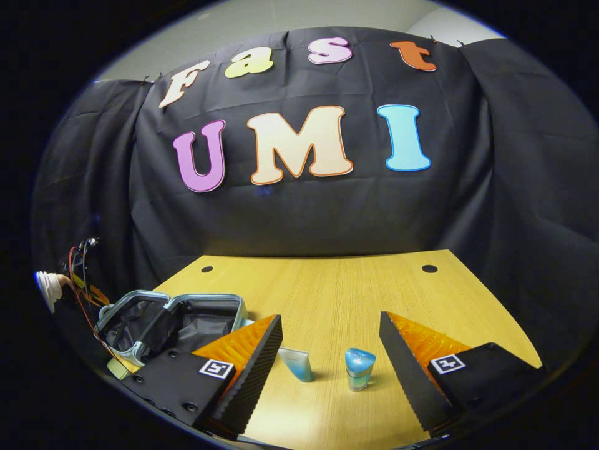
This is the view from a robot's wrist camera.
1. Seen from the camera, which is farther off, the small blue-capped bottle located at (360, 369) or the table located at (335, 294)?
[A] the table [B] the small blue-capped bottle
[A]
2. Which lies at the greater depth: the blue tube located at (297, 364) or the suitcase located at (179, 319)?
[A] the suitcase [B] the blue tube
[A]
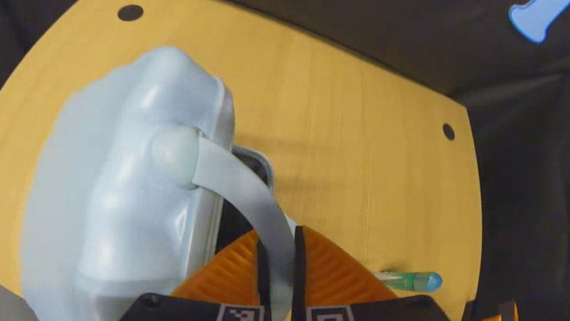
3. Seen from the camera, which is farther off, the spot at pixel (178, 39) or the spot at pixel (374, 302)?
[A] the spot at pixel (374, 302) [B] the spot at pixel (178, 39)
[B]
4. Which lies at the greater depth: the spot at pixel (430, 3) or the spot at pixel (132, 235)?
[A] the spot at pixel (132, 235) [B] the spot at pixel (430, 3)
[B]
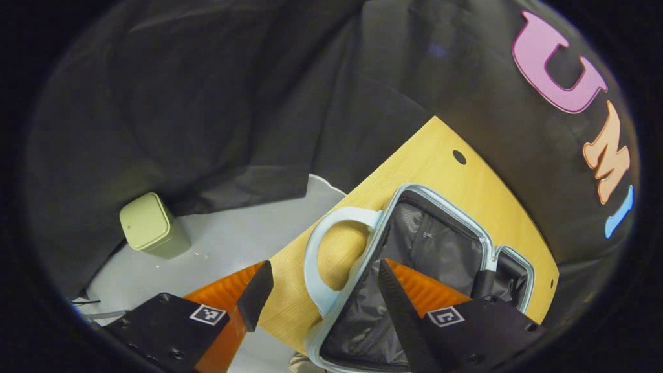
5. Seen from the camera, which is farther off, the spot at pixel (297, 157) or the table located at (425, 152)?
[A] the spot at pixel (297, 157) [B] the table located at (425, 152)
[A]
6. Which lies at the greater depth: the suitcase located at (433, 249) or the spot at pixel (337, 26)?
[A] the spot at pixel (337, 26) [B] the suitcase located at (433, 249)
[A]
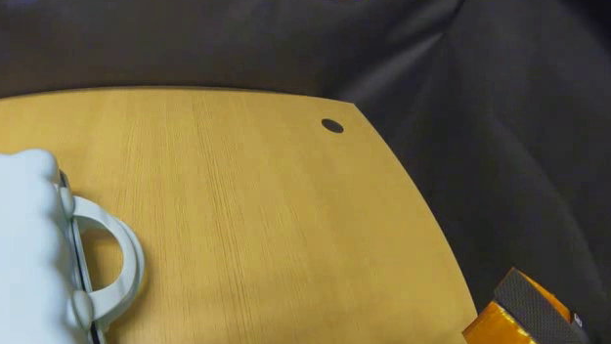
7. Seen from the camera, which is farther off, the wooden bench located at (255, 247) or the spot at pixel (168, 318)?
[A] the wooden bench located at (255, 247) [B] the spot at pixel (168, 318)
[A]
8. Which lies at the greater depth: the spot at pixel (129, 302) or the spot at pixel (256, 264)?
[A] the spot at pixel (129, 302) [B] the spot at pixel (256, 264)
[B]
